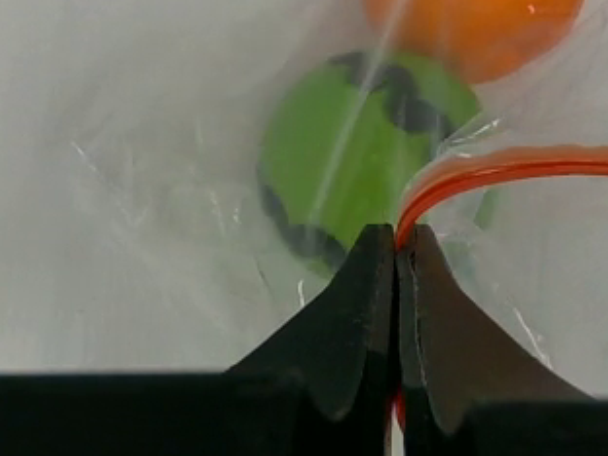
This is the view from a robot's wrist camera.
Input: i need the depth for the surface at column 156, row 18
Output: approx. 28.8cm
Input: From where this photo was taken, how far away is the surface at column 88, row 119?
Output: approx. 27.9cm
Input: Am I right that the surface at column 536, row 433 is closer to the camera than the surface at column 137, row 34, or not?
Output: yes
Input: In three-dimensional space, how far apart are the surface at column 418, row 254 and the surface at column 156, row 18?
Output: approx. 19.9cm
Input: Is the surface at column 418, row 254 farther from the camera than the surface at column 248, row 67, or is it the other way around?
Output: the surface at column 248, row 67
